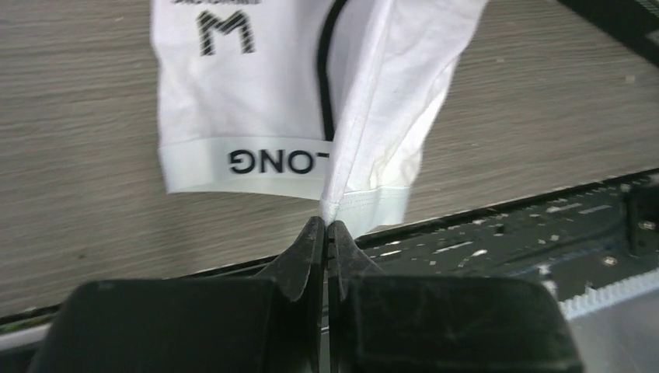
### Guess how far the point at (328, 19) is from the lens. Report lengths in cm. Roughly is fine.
About 25 centimeters.

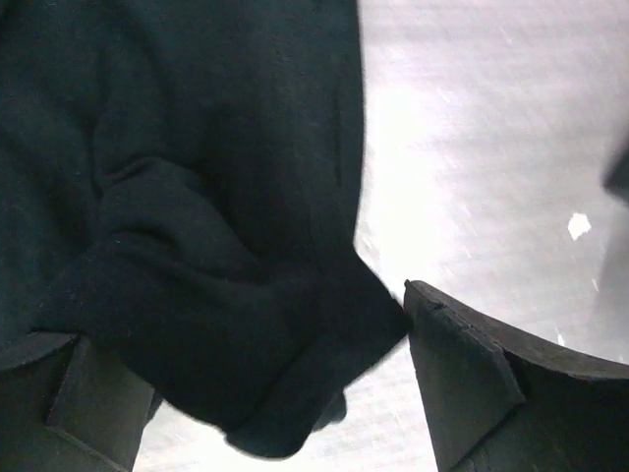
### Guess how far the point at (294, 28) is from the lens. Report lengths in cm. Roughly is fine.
About 14 centimeters.

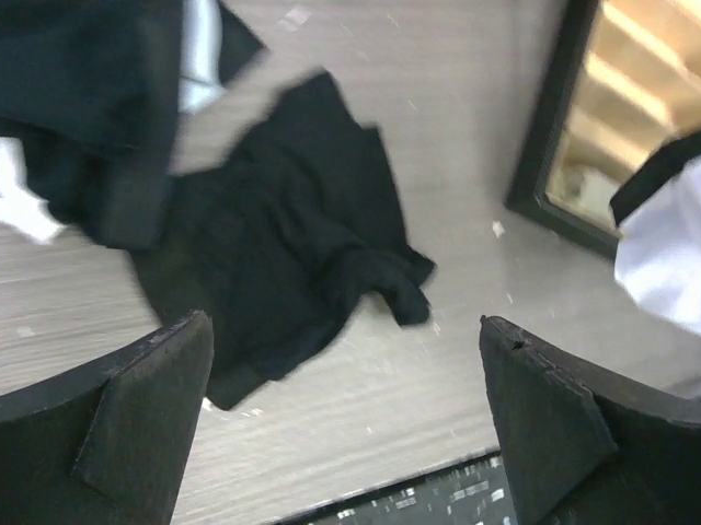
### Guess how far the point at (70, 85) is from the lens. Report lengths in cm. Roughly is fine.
About 26 centimeters.

